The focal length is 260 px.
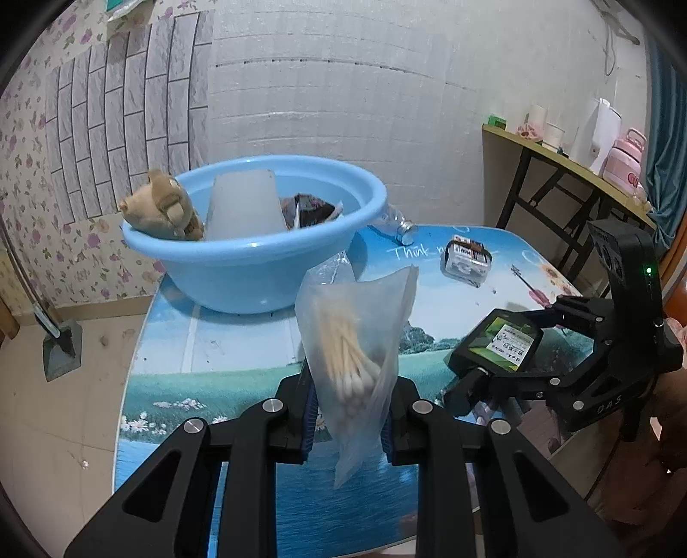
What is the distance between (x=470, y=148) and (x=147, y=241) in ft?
3.22

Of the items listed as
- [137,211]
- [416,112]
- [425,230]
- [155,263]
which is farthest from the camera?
[155,263]

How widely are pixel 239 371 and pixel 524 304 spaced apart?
314mm

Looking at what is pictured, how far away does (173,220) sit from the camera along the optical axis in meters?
0.16

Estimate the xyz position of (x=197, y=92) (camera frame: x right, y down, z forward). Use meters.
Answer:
(-0.388, -0.511, 0.466)

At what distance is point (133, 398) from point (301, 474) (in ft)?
0.46

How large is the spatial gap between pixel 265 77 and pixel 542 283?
0.76 m

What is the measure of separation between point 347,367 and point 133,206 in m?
0.17

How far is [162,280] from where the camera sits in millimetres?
249

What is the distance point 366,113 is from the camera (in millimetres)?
637

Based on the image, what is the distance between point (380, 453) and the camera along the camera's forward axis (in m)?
0.14

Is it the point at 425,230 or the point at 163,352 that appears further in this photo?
the point at 425,230

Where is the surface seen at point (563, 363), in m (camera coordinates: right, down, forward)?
(0.230, 0.080, 0.198)

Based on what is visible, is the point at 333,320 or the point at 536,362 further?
the point at 536,362

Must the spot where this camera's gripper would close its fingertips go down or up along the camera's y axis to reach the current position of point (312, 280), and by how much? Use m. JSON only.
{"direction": "up", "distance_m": 0.038}

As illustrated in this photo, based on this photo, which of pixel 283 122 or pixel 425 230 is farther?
pixel 283 122

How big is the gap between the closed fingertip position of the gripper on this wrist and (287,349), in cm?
8.5

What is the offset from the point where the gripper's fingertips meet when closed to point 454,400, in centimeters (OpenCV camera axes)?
(7.2, 4.1, 2.3)

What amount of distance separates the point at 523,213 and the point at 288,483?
4.500 feet

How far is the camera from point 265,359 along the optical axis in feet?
0.63

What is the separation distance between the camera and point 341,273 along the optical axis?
14.1 centimetres

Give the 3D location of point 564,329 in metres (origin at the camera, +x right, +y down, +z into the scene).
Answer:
(0.269, 0.052, 0.238)

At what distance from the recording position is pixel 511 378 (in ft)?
0.48

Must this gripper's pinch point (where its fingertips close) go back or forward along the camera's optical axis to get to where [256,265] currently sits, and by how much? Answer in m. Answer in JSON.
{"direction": "forward", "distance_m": 0.036}

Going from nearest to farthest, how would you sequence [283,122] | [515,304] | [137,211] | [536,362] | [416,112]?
[137,211] < [536,362] < [515,304] < [283,122] < [416,112]

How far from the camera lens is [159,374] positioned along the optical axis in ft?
0.54

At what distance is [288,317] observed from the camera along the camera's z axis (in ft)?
0.74
